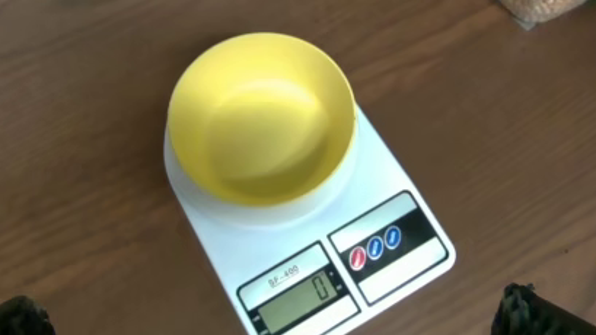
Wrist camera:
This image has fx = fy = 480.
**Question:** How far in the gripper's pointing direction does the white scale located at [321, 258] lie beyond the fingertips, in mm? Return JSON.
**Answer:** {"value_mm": 191}

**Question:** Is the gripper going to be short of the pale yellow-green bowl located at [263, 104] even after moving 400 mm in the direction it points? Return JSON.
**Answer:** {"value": false}

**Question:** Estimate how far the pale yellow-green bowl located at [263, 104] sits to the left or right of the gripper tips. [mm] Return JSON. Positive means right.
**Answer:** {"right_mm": -6}

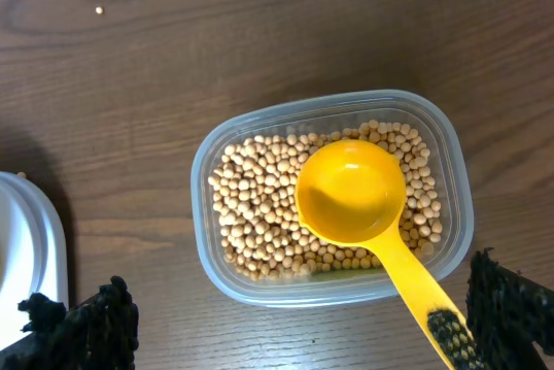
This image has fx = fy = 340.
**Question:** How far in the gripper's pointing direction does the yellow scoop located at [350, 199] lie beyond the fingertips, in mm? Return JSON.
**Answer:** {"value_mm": 118}

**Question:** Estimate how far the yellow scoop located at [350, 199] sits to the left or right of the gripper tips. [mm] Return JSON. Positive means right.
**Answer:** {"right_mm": 38}

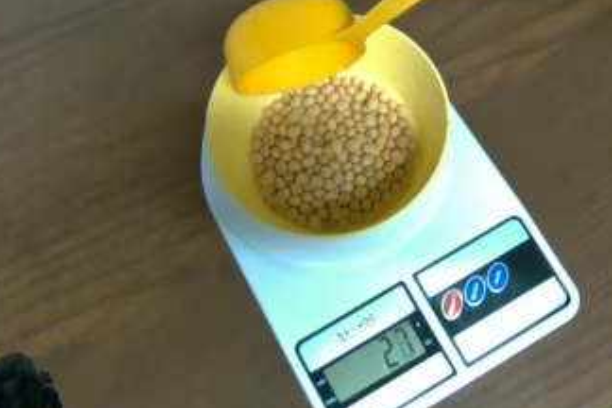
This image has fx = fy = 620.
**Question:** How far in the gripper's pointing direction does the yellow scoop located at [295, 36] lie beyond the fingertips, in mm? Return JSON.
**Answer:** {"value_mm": 188}

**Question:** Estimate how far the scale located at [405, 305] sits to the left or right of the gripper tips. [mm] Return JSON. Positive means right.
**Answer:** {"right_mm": 34}

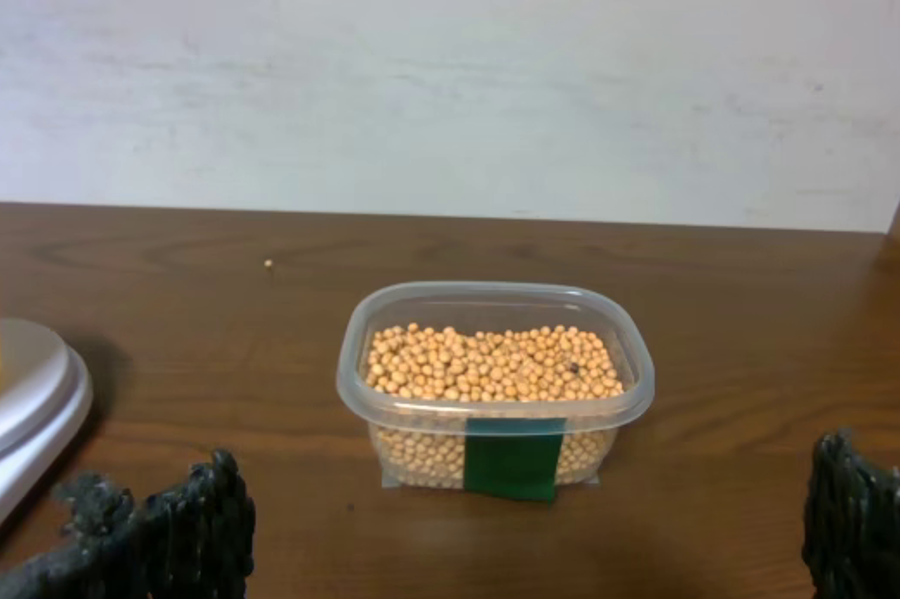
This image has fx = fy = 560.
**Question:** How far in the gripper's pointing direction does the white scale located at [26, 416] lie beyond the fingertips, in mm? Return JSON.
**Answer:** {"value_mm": 152}

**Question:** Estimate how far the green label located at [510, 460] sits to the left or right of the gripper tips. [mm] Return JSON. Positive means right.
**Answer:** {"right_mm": -3}

